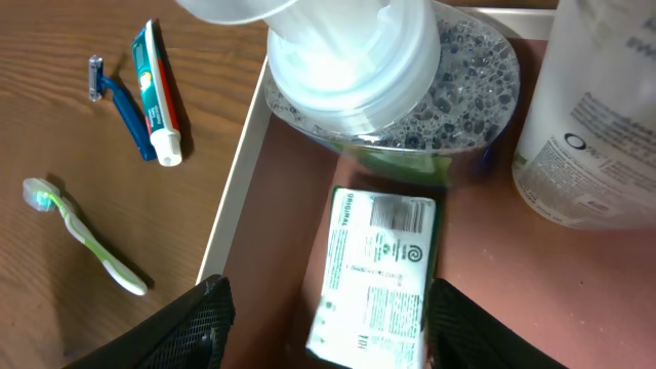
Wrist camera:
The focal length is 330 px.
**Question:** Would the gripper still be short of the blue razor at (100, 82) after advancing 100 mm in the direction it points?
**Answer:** Yes

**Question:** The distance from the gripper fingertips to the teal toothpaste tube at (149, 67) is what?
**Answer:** Approx. 26.4 cm

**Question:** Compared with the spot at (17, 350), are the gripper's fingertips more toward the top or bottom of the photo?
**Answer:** Top

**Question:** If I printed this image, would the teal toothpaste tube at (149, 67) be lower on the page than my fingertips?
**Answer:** No

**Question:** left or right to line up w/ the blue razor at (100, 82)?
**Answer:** Left

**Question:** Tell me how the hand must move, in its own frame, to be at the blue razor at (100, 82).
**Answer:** Left: 20.6 cm, then up: 3.0 cm, then forward: 23.8 cm

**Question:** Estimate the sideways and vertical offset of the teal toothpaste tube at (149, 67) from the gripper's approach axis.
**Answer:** Left: 14.7 cm, then up: 4.5 cm

